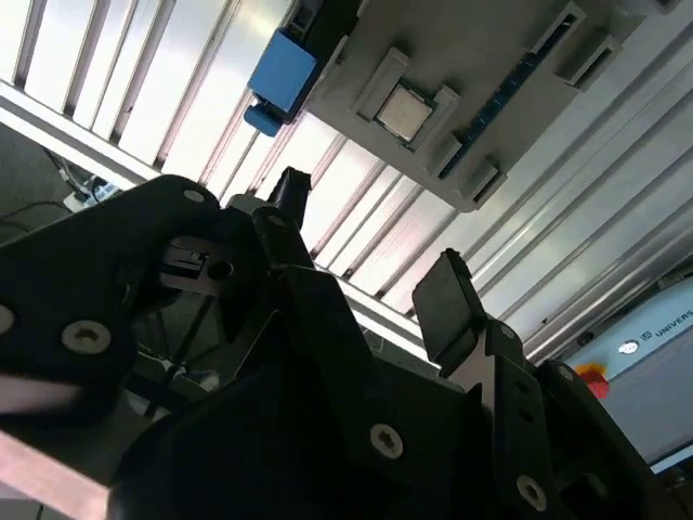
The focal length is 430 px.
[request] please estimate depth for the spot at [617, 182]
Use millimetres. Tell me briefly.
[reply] Maybe 363 mm.
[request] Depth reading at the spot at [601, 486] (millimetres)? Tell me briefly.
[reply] 97 mm, roughly.
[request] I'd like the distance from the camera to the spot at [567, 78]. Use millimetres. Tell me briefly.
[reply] 300 mm, roughly.
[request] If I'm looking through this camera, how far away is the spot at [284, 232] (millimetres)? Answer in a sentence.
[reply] Its depth is about 109 mm.
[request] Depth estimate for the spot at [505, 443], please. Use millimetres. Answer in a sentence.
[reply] It's about 76 mm away.
